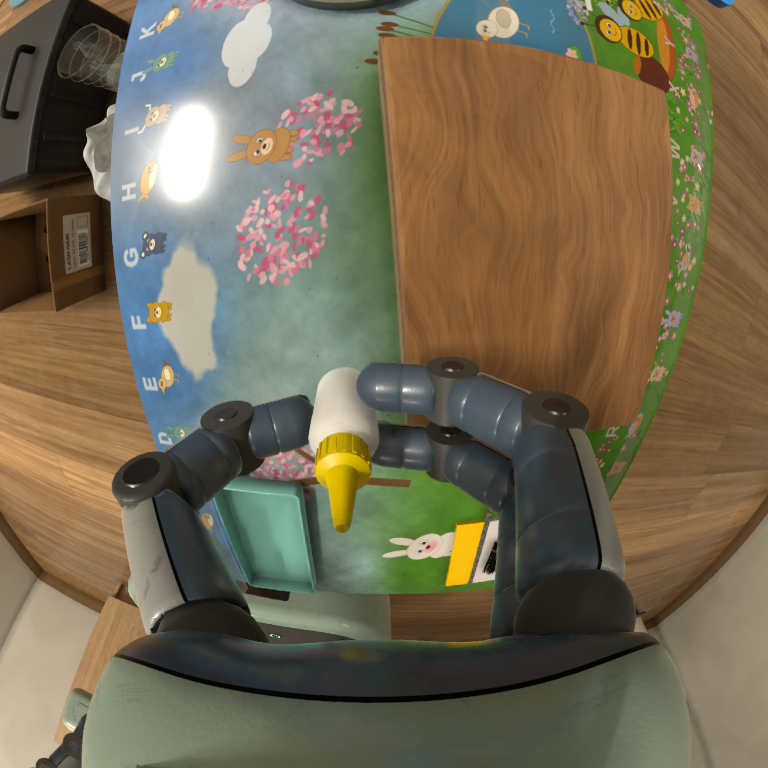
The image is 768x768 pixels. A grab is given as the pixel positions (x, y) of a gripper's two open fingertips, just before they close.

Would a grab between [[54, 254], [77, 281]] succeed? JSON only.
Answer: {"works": true}

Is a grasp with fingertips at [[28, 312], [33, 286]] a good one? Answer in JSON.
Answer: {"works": false, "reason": "slips"}

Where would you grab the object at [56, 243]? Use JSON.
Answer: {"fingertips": [[34, 318], [39, 292]]}

